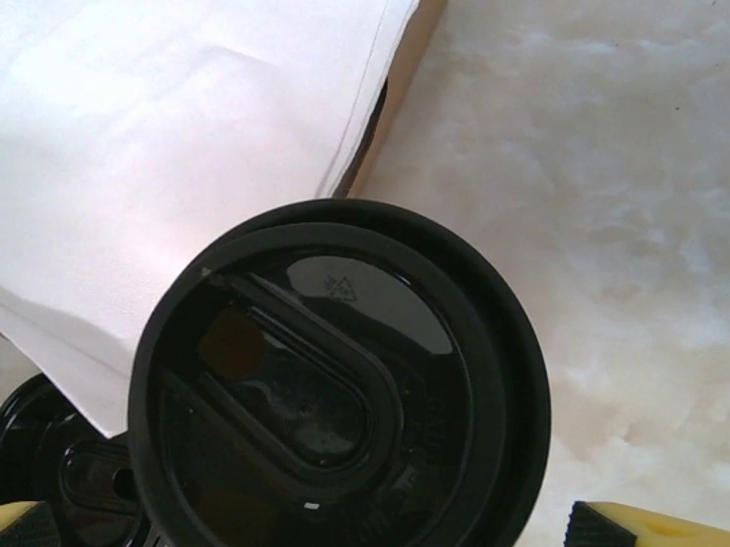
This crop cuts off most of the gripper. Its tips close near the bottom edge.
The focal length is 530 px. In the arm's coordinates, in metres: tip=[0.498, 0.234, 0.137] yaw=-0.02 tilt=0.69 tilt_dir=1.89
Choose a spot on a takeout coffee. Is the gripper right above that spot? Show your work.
Takeout coffee: at (337, 419)
Going straight down, the gripper lands at: (315, 528)
Error right in the image ≈ 0.004 m
Error up in the image ≈ 0.019 m
Image right, in the arm's axes = (cos(yaw), sin(yaw)) = (cos(-0.02), sin(-0.02)) = (1.000, -0.020)
Image up, in the arm's axes = (-sin(yaw), cos(yaw)) = (0.020, 1.000)
Move = error right × image right + error up × image up = 0.004 × (1.000, -0.020) + 0.019 × (0.020, 1.000) = (0.004, 0.019) m
Target = tip + move = (0.498, 0.234) + (0.004, 0.019) = (0.502, 0.253) m
Length of the move = √(0.004² + 0.019²) = 0.019 m
Lined up (within 0.02 m)? 0.019 < 0.02, so yes
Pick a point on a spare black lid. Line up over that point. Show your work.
Spare black lid: at (61, 500)
Going straight down, the gripper lands at: (315, 528)
Error right in the image ≈ -0.143 m
Error up in the image ≈ -0.013 m (measured in the arm's xy plane; from this camera angle, the point appears above the landing spot)
Image right, in the arm's axes = (cos(yaw), sin(yaw)) = (cos(-0.02), sin(-0.02)) = (1.000, -0.020)
Image up, in the arm's axes = (-sin(yaw), cos(yaw)) = (0.020, 1.000)
Move = error right × image right + error up × image up = -0.143 × (1.000, -0.020) + (-0.013) × (0.020, 1.000) = (-0.143, -0.010) m
Target = tip + move = (0.498, 0.234) + (-0.143, -0.010) = (0.355, 0.224) m
Length of the move = √((-0.143)² + (-0.010)²) = 0.143 m
Lined up to begin with (within 0.02 m)? 0.143 ≥ 0.02, so no
